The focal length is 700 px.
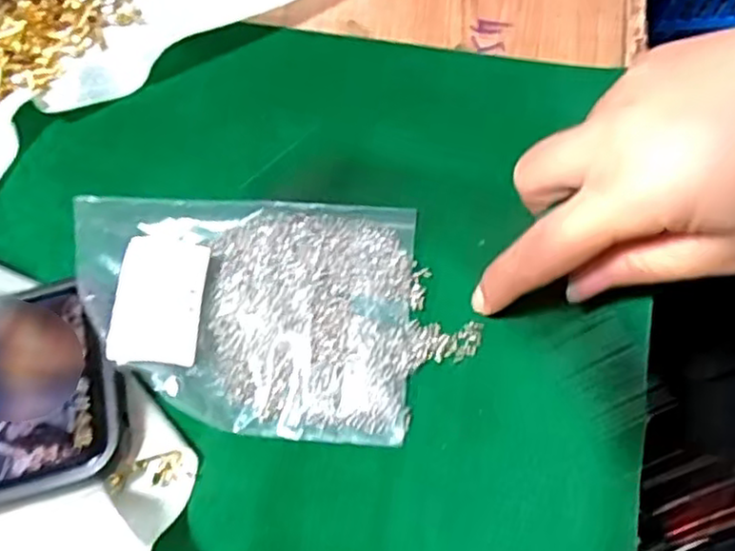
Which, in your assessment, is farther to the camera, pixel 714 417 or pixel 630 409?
pixel 714 417

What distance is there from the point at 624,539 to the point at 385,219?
0.477 feet

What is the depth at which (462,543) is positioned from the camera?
0.809 ft

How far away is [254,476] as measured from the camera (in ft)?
0.836

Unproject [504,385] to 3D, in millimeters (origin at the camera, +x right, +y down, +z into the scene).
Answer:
(51, 41, 263)

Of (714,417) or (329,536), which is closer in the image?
(329,536)

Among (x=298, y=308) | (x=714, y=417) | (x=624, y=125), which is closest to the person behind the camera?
(x=624, y=125)

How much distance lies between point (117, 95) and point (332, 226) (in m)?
0.119

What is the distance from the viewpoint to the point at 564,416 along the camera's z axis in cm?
25.7

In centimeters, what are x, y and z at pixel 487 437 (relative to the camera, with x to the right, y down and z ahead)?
(4.4, 5.9, 25.8)

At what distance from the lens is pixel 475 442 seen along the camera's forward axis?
10.15 inches

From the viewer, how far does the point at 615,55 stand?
1.025 feet

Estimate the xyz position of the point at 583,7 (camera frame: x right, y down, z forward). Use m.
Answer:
(0.098, -0.122, 0.322)

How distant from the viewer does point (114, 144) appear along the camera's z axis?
305 millimetres

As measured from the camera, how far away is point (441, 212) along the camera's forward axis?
29.2 centimetres

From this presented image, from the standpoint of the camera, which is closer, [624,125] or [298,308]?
[624,125]

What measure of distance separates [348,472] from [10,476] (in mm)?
116

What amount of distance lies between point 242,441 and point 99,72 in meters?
0.180

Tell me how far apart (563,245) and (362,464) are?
0.106 meters

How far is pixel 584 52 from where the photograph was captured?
31.4cm

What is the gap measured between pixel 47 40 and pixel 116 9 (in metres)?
0.035

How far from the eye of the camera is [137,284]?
0.266 metres

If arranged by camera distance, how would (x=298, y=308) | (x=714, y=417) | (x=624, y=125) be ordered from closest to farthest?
(x=624, y=125) < (x=298, y=308) < (x=714, y=417)
